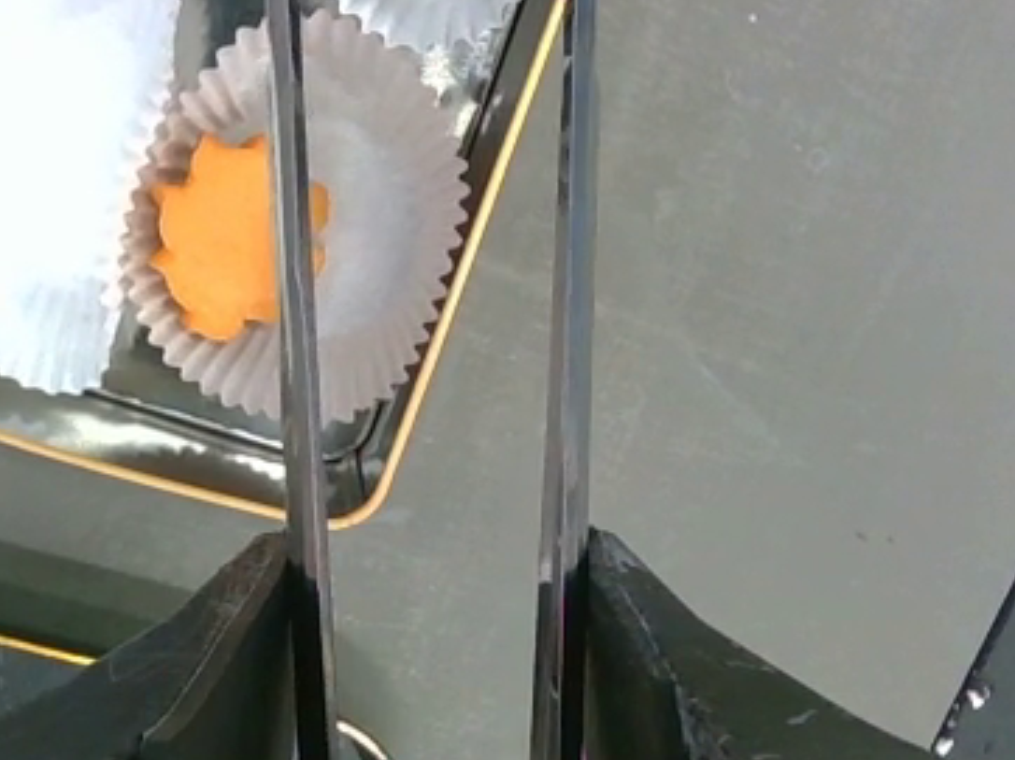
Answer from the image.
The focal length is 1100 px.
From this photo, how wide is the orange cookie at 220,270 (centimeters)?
2.2

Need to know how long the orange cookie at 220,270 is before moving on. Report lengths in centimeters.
4.2

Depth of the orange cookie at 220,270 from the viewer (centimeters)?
22.6

